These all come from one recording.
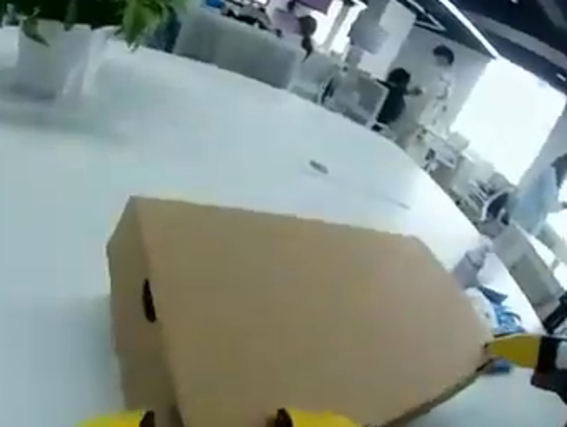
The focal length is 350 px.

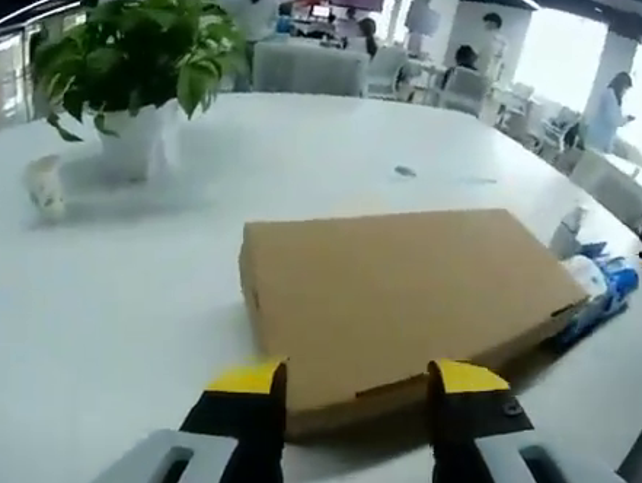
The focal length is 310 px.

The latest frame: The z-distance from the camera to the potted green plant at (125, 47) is 27.9 cm.
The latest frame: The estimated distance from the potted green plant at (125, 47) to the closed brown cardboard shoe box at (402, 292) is 42.8 cm.
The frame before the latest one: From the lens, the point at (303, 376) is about 13.7 cm away.
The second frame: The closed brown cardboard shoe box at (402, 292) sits 21.2 cm from the camera.
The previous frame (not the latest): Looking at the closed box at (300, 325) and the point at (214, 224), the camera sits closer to the closed box at (300, 325).
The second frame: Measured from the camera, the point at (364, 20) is 256.8 cm away.
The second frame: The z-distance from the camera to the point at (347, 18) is 279.0 cm.
